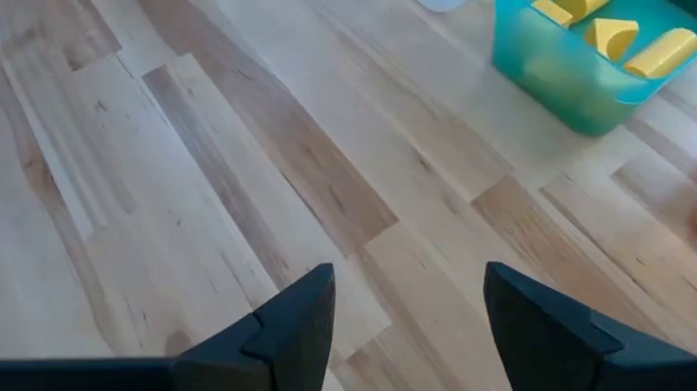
**Question:** Which way to the translucent green plastic bin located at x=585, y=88 from the tool tip, left or right?
**Answer:** right

**Question:** Which way to the yellow block located at x=660, y=58 from the tool tip, left or right?
**Answer:** right

**Question:** What is the remaining forward travel for the fingers to reach the yellow block located at x=660, y=58 (cm)?
**Answer:** 19.3

